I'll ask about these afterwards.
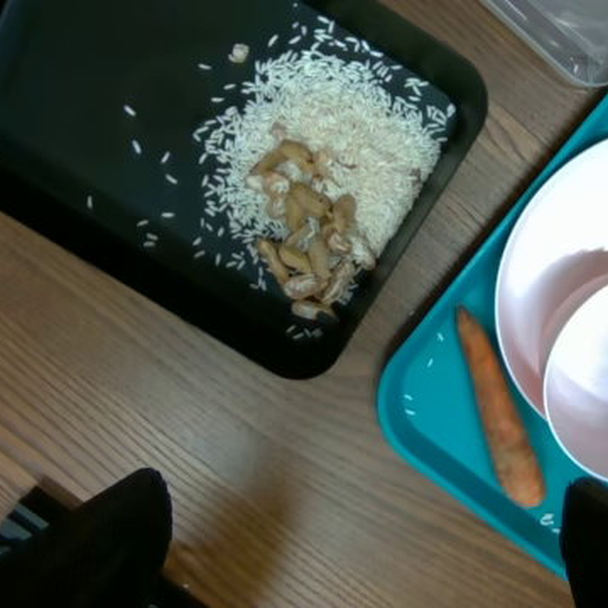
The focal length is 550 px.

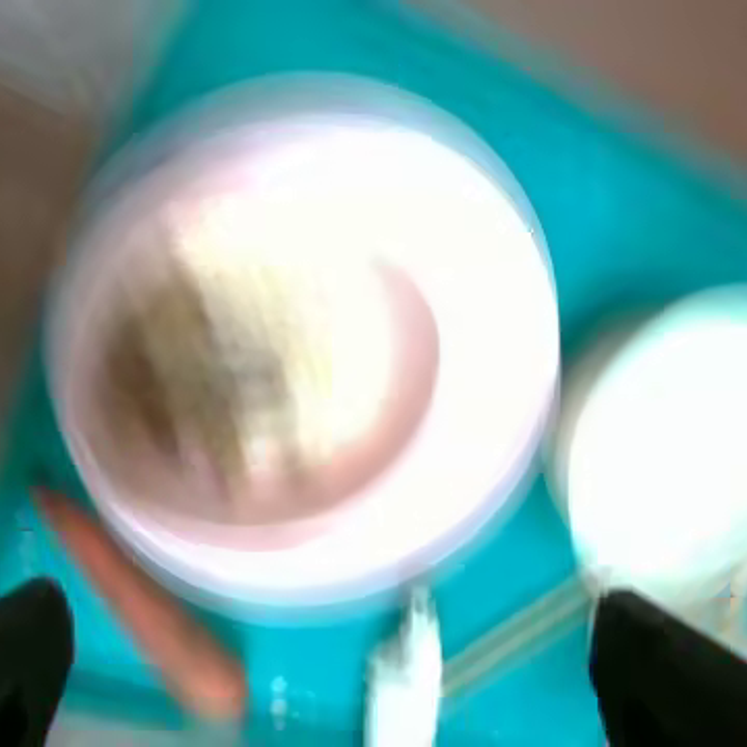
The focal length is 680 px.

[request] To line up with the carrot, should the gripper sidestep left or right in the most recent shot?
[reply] left
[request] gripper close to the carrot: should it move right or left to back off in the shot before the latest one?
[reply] left
